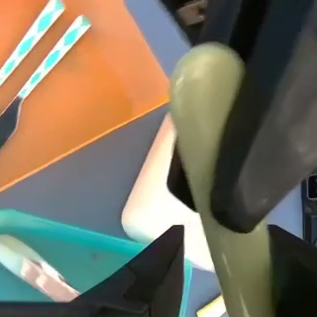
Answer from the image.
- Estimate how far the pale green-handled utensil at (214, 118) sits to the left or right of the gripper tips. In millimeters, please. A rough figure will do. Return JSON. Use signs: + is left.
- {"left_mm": 5}
